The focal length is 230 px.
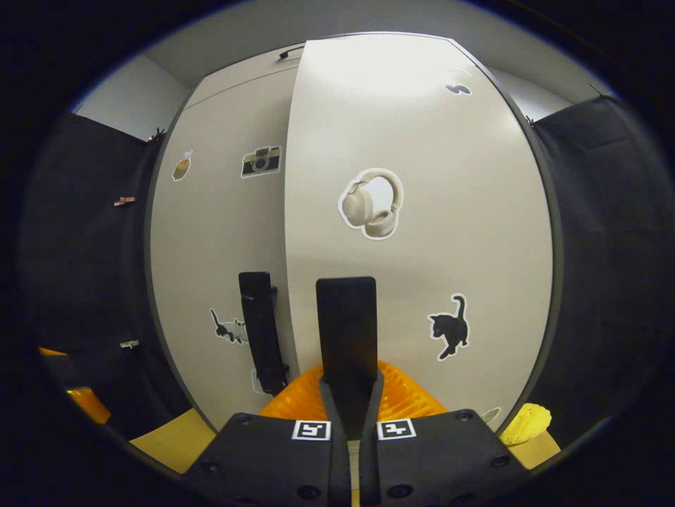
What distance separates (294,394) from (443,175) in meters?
0.186

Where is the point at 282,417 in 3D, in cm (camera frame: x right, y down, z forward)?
(-2.6, 8.0, 7.2)

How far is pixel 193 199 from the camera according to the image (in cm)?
23.2

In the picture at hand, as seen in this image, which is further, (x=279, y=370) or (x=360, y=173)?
(x=279, y=370)

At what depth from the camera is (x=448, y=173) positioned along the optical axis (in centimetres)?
14.4

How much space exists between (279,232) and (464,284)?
0.170 metres

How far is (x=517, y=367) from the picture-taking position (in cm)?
15.2

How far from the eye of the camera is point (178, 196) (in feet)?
0.782

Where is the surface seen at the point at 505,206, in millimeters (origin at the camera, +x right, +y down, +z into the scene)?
(142, -47, 150)

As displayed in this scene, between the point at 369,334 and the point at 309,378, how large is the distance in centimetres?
4.9

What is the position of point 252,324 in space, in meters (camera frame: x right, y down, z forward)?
(-0.075, 0.069, 0.177)

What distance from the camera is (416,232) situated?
0.146 meters

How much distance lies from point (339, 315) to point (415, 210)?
9.3 centimetres

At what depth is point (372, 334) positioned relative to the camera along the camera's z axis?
0.378ft

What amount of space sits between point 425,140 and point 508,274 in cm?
14.4

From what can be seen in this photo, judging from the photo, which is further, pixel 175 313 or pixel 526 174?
pixel 175 313

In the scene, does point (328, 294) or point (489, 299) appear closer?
point (328, 294)

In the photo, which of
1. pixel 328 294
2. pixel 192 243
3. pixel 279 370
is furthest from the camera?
pixel 192 243

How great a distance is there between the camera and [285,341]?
208 millimetres

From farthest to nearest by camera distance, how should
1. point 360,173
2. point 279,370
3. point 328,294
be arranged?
point 279,370 > point 360,173 > point 328,294

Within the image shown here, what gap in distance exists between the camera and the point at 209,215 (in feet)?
0.743

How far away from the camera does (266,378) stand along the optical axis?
180 mm

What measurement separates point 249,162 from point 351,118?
5.22 inches
